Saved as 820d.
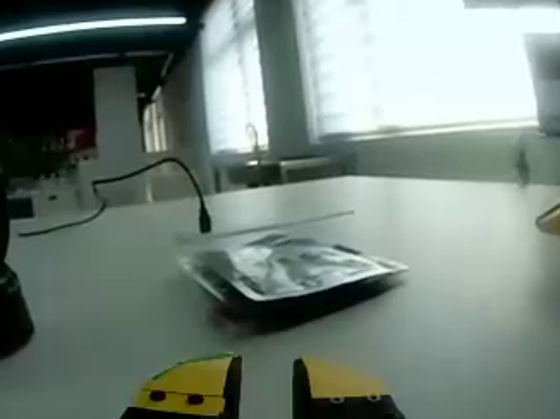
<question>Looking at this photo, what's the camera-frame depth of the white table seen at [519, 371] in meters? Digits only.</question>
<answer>0.14</answer>
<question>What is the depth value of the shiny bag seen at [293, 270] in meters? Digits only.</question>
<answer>0.31</answer>
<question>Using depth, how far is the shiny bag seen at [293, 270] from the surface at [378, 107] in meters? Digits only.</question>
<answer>1.58</answer>
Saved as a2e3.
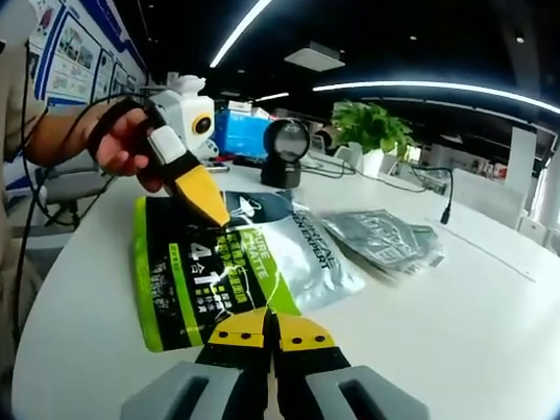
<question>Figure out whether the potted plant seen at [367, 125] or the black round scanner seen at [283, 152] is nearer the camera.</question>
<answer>black round scanner</answer>
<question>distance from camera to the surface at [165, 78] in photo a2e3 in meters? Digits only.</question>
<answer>4.65</answer>
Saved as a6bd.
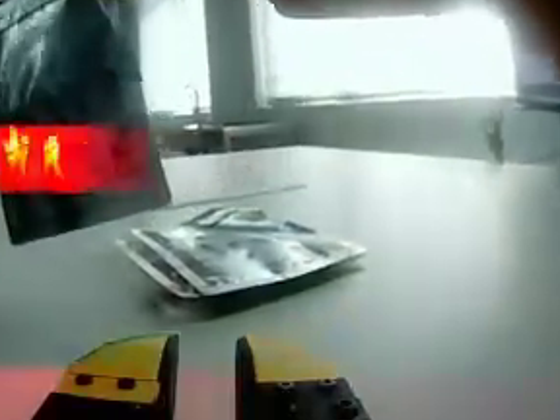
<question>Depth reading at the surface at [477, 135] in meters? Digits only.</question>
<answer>1.25</answer>
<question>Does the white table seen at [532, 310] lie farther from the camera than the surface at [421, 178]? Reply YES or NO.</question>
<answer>NO.</answer>
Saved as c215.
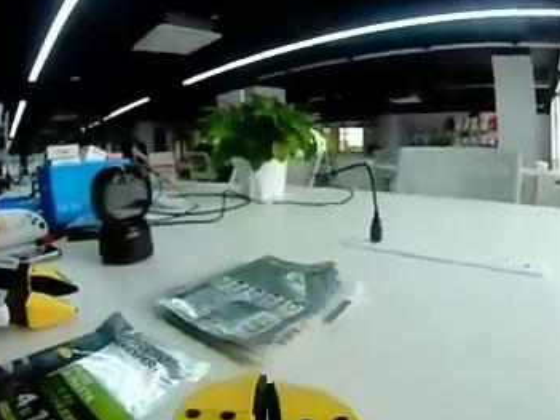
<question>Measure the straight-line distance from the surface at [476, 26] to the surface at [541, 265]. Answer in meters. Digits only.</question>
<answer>4.59</answer>
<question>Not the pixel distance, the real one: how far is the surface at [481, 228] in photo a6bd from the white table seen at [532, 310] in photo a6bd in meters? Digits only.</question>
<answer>0.19</answer>
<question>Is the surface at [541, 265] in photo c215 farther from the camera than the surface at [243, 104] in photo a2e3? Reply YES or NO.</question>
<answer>NO.</answer>
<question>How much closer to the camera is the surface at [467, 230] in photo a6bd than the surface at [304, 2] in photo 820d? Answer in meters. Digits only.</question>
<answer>1.64</answer>
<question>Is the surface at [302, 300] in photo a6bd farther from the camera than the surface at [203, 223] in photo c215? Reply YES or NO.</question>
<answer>NO.</answer>
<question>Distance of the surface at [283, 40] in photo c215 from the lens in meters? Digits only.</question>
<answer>4.16</answer>
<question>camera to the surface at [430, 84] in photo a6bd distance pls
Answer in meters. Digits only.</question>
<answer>1.38</answer>
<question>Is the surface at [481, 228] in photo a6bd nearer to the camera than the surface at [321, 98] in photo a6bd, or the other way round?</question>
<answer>surface at [481, 228] in photo a6bd</answer>
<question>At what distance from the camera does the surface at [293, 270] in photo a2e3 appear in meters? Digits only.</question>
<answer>0.15</answer>
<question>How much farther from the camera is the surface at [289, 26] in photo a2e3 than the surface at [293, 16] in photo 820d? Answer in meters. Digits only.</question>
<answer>0.53</answer>
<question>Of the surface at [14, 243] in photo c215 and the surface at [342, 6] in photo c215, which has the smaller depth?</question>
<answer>surface at [14, 243] in photo c215</answer>
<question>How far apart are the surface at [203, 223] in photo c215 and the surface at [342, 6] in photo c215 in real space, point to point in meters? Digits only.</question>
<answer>3.70</answer>
